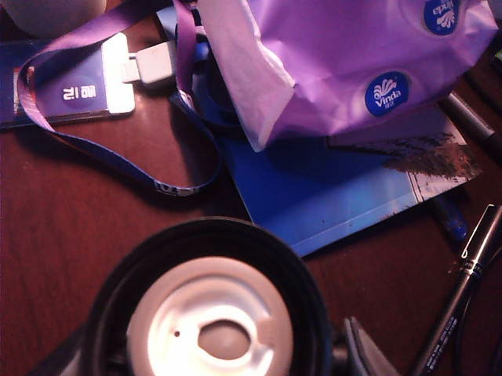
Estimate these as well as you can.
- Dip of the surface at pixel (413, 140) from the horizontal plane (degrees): 11
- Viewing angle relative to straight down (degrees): 21
